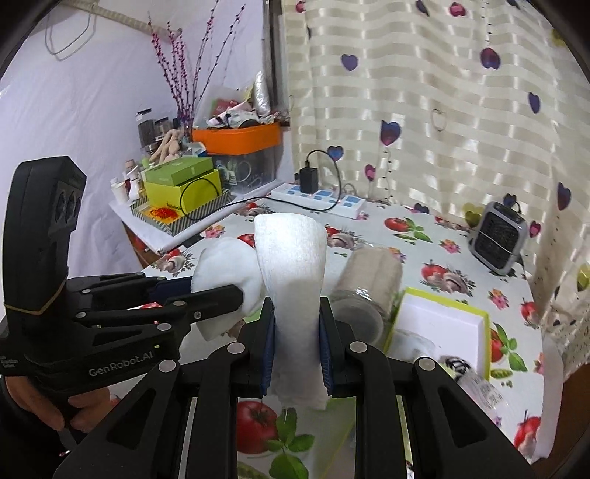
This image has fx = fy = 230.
Prompt: Given 0.6 m, is the spot at pixel (347, 313) nearer the camera than that? Return a boolean.
Response: true

Prompt: Please tell me the depth of the spot at pixel (336, 170) as seen from the camera. Give it in meters. Leave out the unit.
Response: 0.629

Prompt: The spot at pixel (162, 144) closer than 0.4 m to the lens? Return a boolean.
Response: false

Prompt: what depth is the spot at pixel (210, 271) at
Give it in meters. Leave out the unit.
Response: 0.147

Prompt: How far from the camera would you say the spot at pixel (285, 220) is in meters? Leave out the unit.
Response: 0.116

Prompt: Along the camera's optical axis, how much farther is the spot at pixel (291, 92) than the spot at pixel (481, 171) in meters? Leave out the unit.
Response: 0.176

